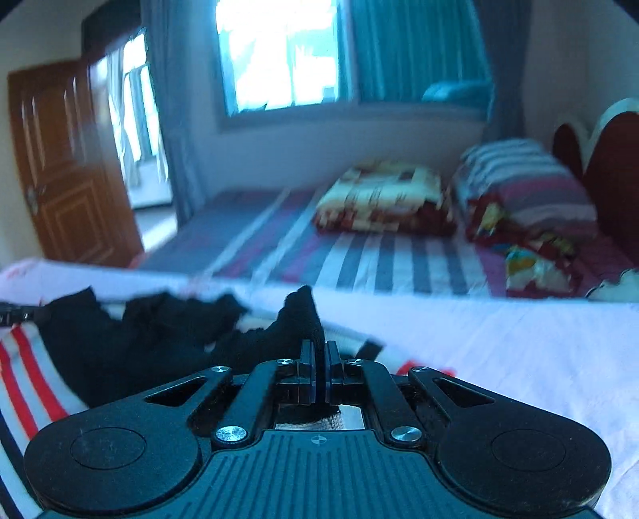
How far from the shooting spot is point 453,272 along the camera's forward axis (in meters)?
0.757

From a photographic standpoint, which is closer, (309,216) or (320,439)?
(320,439)

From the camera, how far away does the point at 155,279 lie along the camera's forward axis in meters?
0.334

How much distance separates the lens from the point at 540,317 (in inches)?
8.24

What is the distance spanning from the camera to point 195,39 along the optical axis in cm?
123.5

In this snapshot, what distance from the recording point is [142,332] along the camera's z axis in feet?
0.744

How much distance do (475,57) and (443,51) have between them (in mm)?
189

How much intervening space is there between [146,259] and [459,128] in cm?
162.9

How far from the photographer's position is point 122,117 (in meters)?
2.632

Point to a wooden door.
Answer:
[67,159]

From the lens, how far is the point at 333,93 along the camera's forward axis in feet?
4.768

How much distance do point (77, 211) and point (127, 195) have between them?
561mm

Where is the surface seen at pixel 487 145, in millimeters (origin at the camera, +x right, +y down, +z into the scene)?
(791, -630, 1157)

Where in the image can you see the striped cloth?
(24,359)

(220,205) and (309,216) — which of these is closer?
(309,216)

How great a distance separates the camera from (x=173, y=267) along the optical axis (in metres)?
0.982

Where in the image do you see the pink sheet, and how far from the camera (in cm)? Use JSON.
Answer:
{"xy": [519, 359], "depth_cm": 17.8}

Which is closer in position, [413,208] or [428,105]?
[413,208]

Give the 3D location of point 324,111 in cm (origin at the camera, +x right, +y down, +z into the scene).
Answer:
(1.6, -90.8, 144.6)

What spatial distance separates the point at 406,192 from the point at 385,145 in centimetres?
64.7
